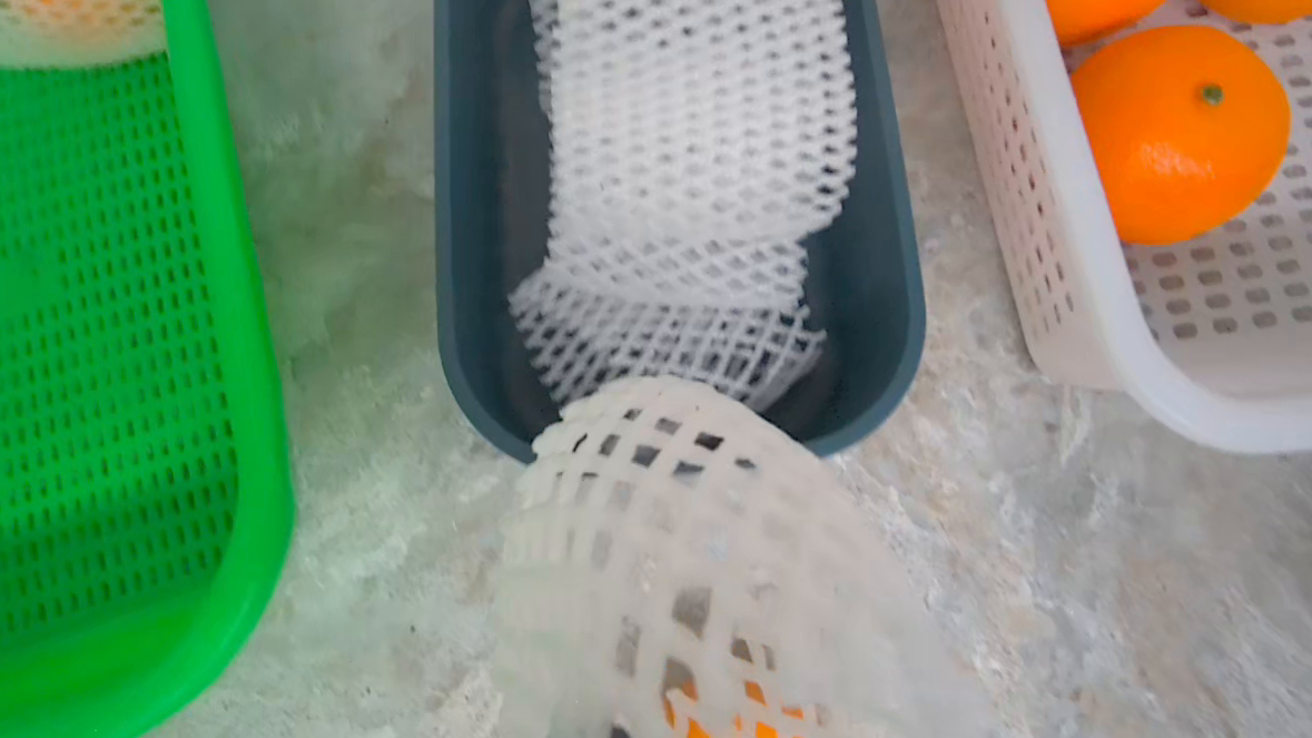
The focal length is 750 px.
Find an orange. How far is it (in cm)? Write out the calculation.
Pixel: (1180, 96)
Edge pixels: (1158, 27), (1221, 224)
Size in the image = √((1221 − 1158)² + (224 − 27)²) = 207 px
Actual size ≈ 7.1 cm
Distance = focal length × actual size ÷ size in the image = 750 × 7.1 ÷ 207 = 25.7 cm
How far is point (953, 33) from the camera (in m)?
0.318
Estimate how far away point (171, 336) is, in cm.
31.9
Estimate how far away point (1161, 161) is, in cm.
26.5
